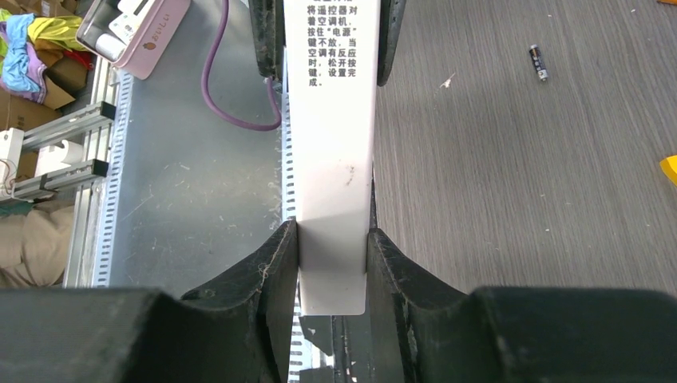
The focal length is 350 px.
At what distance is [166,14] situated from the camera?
61.1 centimetres

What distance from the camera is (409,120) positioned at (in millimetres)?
419

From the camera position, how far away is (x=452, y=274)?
36.2cm

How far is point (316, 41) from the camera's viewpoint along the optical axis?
104mm

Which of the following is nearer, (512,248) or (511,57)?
(512,248)

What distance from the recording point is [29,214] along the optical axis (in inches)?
26.61

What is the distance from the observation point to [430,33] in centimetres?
43.3

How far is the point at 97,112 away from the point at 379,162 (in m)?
0.56

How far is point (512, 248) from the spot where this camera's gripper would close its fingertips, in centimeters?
26.5

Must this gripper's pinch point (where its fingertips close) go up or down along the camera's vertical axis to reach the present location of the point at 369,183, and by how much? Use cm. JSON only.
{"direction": "up", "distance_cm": 2.0}

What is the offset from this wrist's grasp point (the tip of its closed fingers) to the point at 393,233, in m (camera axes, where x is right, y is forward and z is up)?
(0.063, 0.247, -0.030)

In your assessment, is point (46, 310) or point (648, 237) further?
point (648, 237)

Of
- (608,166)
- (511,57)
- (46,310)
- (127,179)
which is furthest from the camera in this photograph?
(127,179)

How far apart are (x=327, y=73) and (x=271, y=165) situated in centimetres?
38.6

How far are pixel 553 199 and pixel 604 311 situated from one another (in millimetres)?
358

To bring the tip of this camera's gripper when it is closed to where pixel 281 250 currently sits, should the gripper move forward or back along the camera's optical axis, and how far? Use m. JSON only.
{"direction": "back", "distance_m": 0.041}

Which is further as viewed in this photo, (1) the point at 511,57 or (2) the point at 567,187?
(1) the point at 511,57

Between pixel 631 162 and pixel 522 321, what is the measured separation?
38.6 centimetres

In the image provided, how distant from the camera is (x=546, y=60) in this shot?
37.0 cm

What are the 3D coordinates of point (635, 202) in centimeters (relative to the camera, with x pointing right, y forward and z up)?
(26.9, 31.2, -0.9)

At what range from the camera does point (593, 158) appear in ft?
1.09

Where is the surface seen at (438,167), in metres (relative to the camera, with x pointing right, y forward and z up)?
(0.111, 0.392, 0.028)

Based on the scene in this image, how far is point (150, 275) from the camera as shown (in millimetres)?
531

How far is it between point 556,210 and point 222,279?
348 millimetres

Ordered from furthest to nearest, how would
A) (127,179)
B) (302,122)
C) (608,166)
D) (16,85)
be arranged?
1. (16,85)
2. (127,179)
3. (608,166)
4. (302,122)

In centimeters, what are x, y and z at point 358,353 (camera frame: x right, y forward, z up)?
(2.0, 38.1, -17.8)
